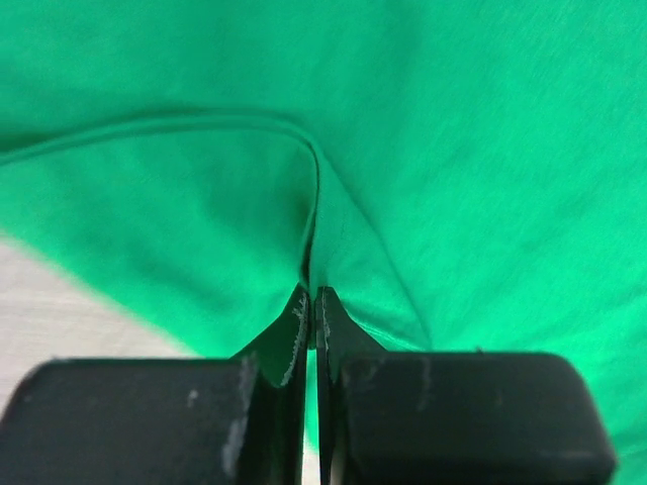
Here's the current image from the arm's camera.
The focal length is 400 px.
In this picture, how far from the camera is pixel (x=253, y=128) in mm?
Answer: Close to 145 mm.
How far into the scene is pixel (x=210, y=340), counting from the camera in mm?
Answer: The depth is 187 mm.
How much distance separates the camera from pixel (x=162, y=299) in mm?
Answer: Maybe 175 mm.
Which is closer: pixel (x=223, y=158), pixel (x=506, y=248)?
Answer: It's pixel (x=223, y=158).
